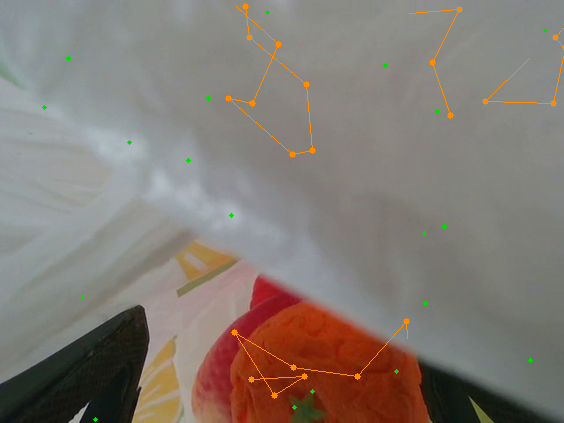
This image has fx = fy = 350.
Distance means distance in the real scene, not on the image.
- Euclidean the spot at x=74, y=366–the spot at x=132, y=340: 0.7 inches.
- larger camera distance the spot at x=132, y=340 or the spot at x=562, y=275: The spot at x=562, y=275.
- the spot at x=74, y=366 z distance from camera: 2.6 inches.
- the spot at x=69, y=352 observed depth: 2.8 inches.
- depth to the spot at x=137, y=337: 3.3 inches.
